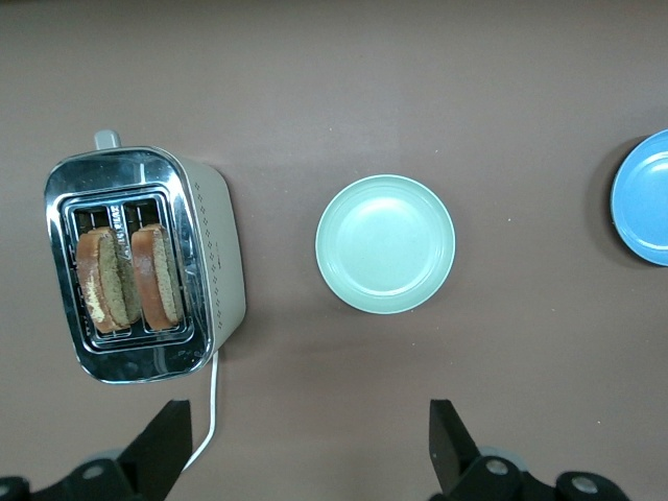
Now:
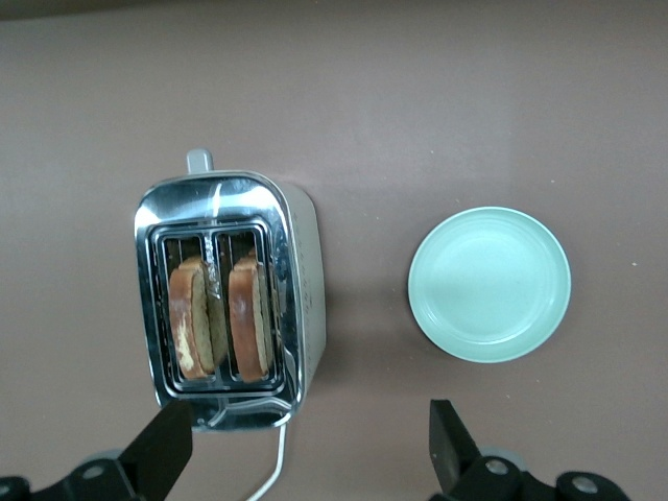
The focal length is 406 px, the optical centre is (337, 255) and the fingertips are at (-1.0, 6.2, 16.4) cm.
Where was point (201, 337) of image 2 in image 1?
[112, 293]
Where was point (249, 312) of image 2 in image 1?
[151, 266]
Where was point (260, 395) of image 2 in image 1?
[172, 344]
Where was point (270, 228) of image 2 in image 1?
[171, 194]
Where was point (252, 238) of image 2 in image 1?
[155, 205]
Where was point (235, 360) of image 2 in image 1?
[143, 311]
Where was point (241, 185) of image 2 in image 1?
[141, 157]
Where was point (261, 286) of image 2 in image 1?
[166, 247]
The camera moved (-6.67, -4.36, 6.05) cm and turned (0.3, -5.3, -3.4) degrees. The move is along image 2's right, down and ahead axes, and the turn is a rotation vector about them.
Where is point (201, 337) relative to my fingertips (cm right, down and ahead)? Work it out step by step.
Match in image 1: (112, 293)
Lens distortion: small
With the camera's turn undone = (112, 293) rotated by (-0.3, 5.3, 3.4) degrees = (157, 282)
Shift in y = 282 − 337 = -55 px
Pixels from centre = 282 − 255 = 27 px
Depth = (focal length × move down − pixels from centre × move ahead) ÷ shift = (406 × (-4.36) − 27 × 6.05) ÷ (-55) = (-1770.16 − 163.35) ÷ (-55) = -1933.51 ÷ (-55) = 35.2 cm
Right of the camera = (x − centre x) × depth ÷ focal length = (201 − 337) × 35.2 ÷ 406 = -11.8 cm
Down from the camera = (y − centre y) × depth ÷ focal length = (337 − 255) × 35.2 ÷ 406 = 7.1 cm
From the fingertips = (right, down, depth) − fingertips = (-11.8, 7.1, 35.2) − (-1.0, 6.2, 16.4) = (-10.8, 0.9, 18.8) cm
Between the fingers? no
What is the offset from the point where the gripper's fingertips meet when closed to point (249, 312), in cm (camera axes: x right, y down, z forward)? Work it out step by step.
Match in image 1: (151, 266)
Lens distortion: small
With the camera's turn undone = (151, 266) rotated by (-0.3, 5.3, 3.4) degrees = (194, 258)
Shift in x = 194 − 249 = -55 px
Pixels from centre = 194 − 337 = -143 px
Depth = (focal length × move right − pixels from centre × move ahead) ÷ shift = (406 × (-6.67) − (-143) × 6.05) ÷ (-55) = (-2708.02 − (-865.15)) ÷ (-55) = -1842.87 ÷ (-55) = 33.5 cm
Right of the camera = (x − centre x) × depth ÷ focal length = (249 − 337) × 33.5 ÷ 406 = -7.3 cm
Down from the camera = (y − centre y) × depth ÷ focal length = (312 − 255) × 33.5 ÷ 406 = 4.7 cm
From the fingertips = (right, down, depth) − fingertips = (-7.3, 4.7, 33.5) − (-1.0, 6.2, 16.4) = (-6.3, -1.5, 17.1) cm
Between the fingers? no
